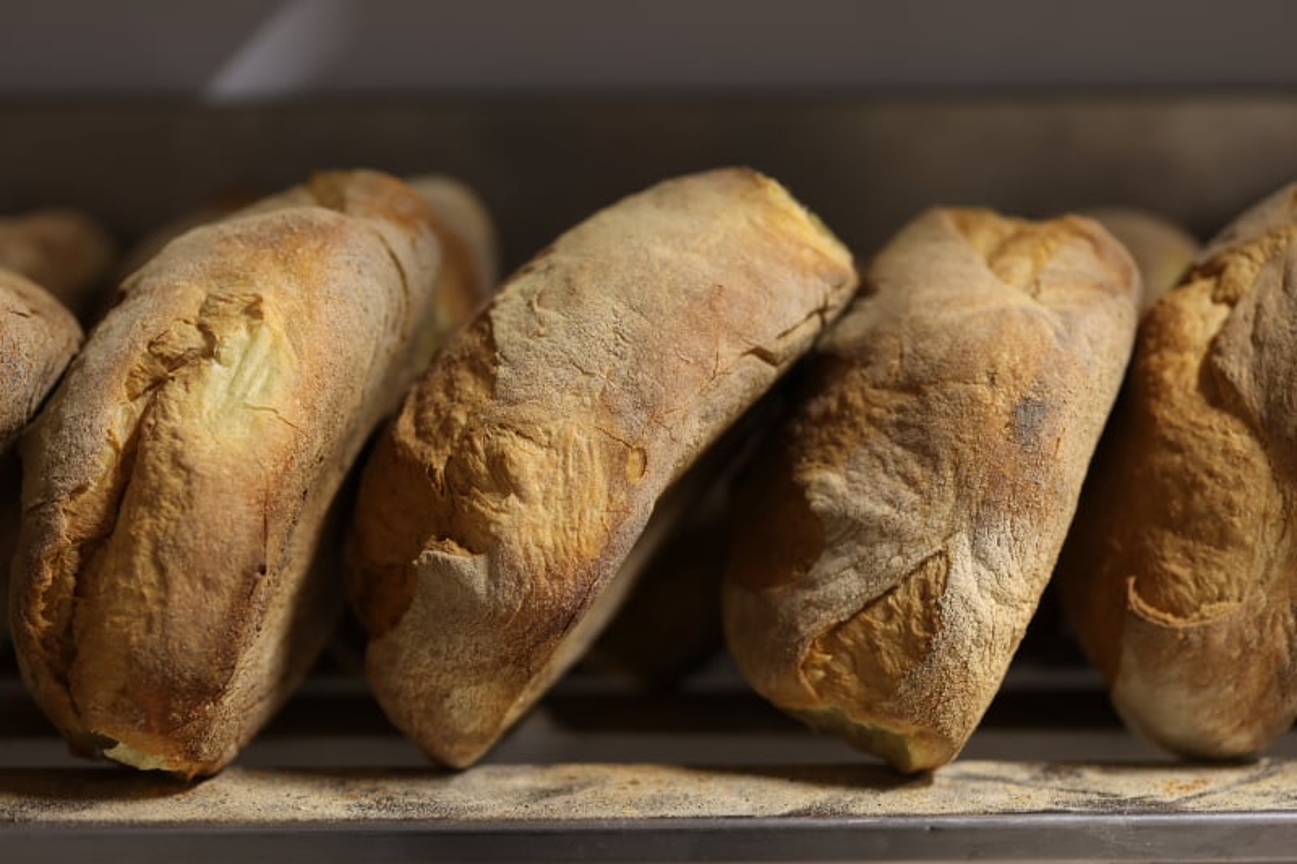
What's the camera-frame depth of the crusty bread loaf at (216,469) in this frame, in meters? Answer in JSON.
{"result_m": 0.790}
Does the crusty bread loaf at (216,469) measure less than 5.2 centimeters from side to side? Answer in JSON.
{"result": false}
